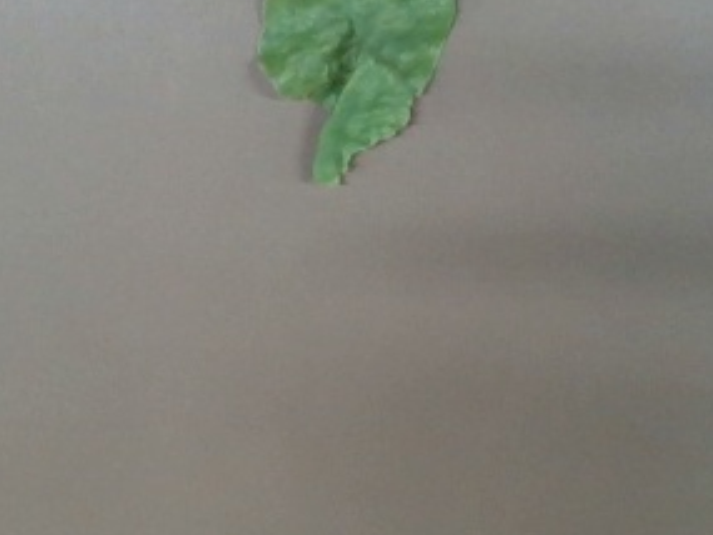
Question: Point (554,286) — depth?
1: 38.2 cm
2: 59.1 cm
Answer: 2

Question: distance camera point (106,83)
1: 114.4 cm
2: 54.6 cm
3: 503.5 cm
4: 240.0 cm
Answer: 2

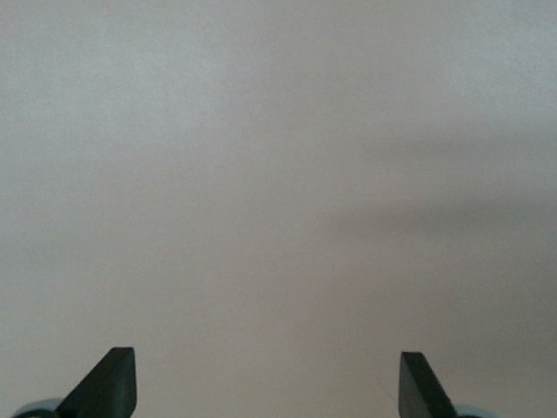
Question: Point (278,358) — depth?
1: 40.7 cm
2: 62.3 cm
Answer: 2

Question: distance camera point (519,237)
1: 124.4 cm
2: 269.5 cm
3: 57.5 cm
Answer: 3

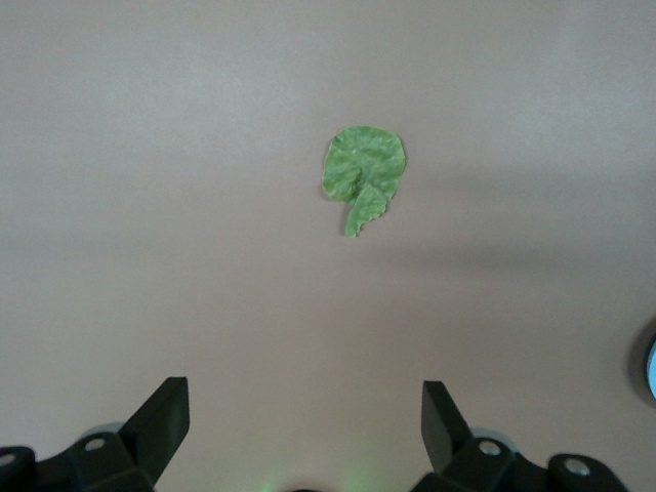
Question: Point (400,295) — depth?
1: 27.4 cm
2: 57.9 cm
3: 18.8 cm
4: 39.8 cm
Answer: 2

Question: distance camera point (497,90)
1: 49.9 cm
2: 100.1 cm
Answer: 1

